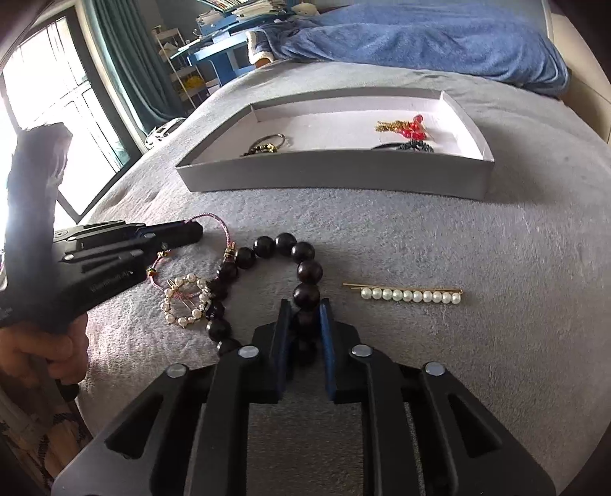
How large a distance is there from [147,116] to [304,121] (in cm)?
184.5

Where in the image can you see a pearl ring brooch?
(183, 301)

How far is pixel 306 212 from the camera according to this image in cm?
17.3

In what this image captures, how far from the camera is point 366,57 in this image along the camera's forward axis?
641 millimetres

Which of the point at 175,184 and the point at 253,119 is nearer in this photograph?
the point at 175,184

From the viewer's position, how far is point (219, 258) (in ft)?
0.54

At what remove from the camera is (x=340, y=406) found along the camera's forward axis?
88 millimetres

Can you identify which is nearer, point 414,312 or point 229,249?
point 414,312

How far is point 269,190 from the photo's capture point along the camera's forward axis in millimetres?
202

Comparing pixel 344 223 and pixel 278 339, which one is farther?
pixel 344 223

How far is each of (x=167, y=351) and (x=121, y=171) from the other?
2.13 meters

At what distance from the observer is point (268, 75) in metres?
0.63

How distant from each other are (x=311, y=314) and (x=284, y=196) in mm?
112

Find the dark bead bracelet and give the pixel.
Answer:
(306, 267)

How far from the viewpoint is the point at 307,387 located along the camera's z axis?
97 mm

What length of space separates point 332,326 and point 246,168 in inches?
5.94

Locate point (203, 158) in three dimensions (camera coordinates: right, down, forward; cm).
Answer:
(-11.8, -11.0, 24.9)

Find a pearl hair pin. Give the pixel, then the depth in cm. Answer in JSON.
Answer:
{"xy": [409, 294], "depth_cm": 11.2}

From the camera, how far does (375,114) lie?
261 mm

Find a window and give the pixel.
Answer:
[95,137]

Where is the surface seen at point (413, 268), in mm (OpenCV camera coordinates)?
(64, 10, 124)
